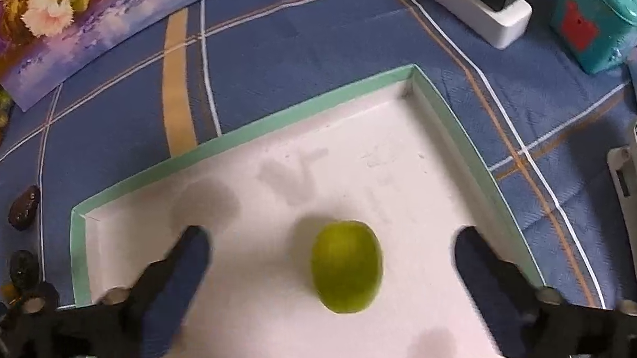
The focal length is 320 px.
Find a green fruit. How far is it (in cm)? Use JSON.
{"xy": [346, 259], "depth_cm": 15.1}
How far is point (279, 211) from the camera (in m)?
0.206
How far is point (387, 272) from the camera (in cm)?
17.8
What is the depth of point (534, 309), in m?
0.060
